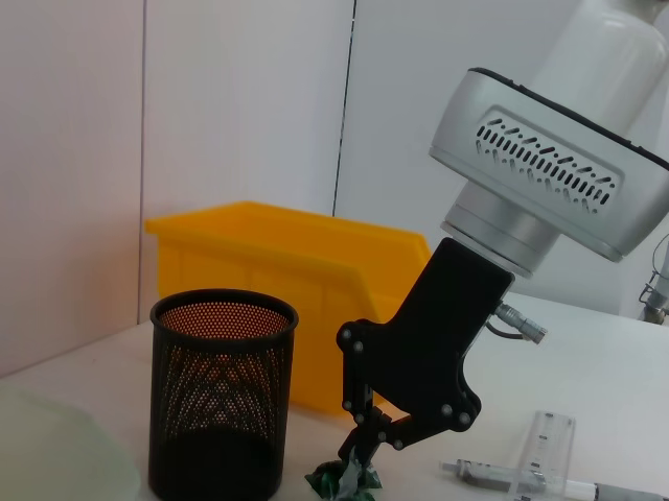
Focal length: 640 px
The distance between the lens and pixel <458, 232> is 30.2 cm.
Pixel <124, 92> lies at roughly 52.5 cm from the camera.
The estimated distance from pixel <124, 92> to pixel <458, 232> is 34.1 cm.
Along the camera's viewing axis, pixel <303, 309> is 44.0 cm out.
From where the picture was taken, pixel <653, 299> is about 179.6 cm away.
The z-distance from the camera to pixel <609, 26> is 27.0 cm.
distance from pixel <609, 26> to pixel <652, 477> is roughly 30.4 cm
